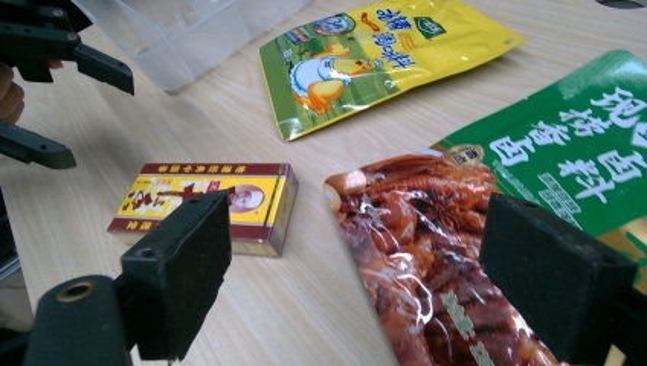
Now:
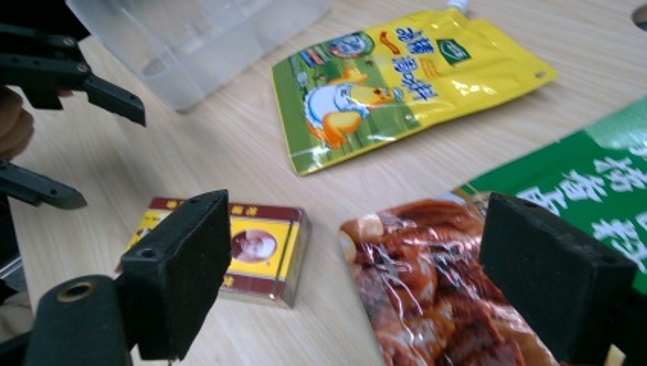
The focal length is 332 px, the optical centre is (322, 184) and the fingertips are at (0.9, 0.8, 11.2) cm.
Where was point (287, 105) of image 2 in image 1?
[274, 79]
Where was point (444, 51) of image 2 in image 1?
[421, 28]
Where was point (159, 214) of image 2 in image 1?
[151, 178]
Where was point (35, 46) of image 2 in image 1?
[27, 16]
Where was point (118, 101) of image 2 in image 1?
[107, 68]
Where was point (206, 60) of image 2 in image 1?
[195, 40]
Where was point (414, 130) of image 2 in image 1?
[393, 94]
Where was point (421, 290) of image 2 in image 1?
[403, 229]
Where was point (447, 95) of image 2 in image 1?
[424, 63]
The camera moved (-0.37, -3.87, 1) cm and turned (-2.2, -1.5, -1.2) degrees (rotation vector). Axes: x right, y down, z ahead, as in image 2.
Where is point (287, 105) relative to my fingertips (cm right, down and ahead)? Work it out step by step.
Same point in image 1: (274, 79)
Lens distortion: small
With the camera's turn undone = (274, 79) rotated by (2.2, 1.5, 1.2) degrees = (285, 64)
Parallax in y = 64 - 105 = -41 px
Pixels from centre = 64 - 184 = -120 px
Depth = (focal length · move down - pixels from centre · move ahead) / parallax = (332 · (-3.87) - (-120) · 1) / (-41) = (-1284.84 - (-120)) / (-41) = -1164.84 / (-41) = 28.4 cm
Right of the camera = (x - centre x) · depth / focal length = (287 - 322) · 28.4 / 332 = -3.0 cm
Down from the camera = (y - centre y) · depth / focal length = (105 - 184) · 28.4 / 332 = -6.8 cm
Offset = (right, down, depth) - fingertips = (-3.0, -6.8, 28.4) - (0.9, 0.8, 11.2) = (-3.9, -7.6, 17.2) cm
Between the fingers? no
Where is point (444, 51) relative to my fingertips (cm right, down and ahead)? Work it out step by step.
Same point in image 1: (421, 28)
Lens distortion: small
With the camera's turn undone = (421, 28) rotated by (2.2, 1.5, 1.2) degrees = (436, 13)
Parallax in y = 13 - 51 = -38 px
Pixels from centre = 13 - 184 = -171 px
Depth = (focal length · move down - pixels from centre · move ahead) / parallax = (332 · (-3.87) - (-171) · 1) / (-38) = (-1284.84 - (-171)) / (-38) = -1113.84 / (-38) = 29.3 cm
Right of the camera = (x - centre x) · depth / focal length = (444 - 322) · 29.3 / 332 = 10.8 cm
Down from the camera = (y - centre y) · depth / focal length = (51 - 184) · 29.3 / 332 = -11.7 cm
Offset = (right, down, depth) - fingertips = (10.8, -11.7, 29.3) - (0.9, 0.8, 11.2) = (9.9, -12.5, 18.1) cm
Between the fingers? no
